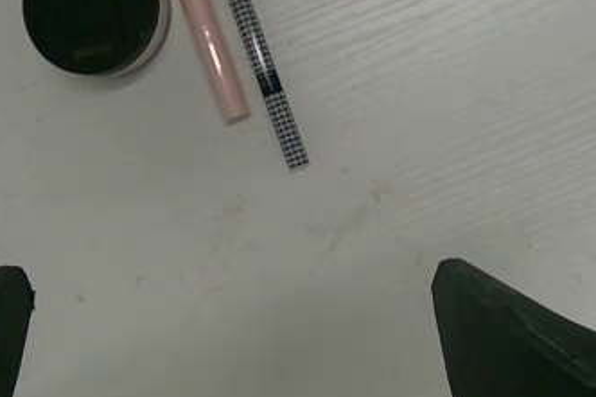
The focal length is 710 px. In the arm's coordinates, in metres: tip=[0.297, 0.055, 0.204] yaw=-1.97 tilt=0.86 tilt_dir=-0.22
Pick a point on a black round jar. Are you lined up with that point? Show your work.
Black round jar: pixel (96, 8)
Going straight down, the gripper lands at: (326, 214)
Offset right in the image ≈ -0.098 m
Offset up in the image ≈ 0.092 m
Image right, in the arm's axes = (cos(yaw), sin(yaw)) = (cos(-1.97), sin(-1.97)) = (-0.389, -0.921)
Image up, in the arm's axes = (-sin(yaw), cos(yaw)) = (0.921, -0.389)
Move = offset right · image right + offset up · image up = -0.098 · (-0.389, -0.921) + 0.092 · (0.921, -0.389) = (0.123, 0.054) m
Target = tip + move = (0.297, 0.055) + (0.123, 0.054) = (0.420, 0.109) m
Length of the move = √(0.123² + 0.054²) = 0.134 m
Lined up (within 0.02 m)? 0.134 ≥ 0.02, so no
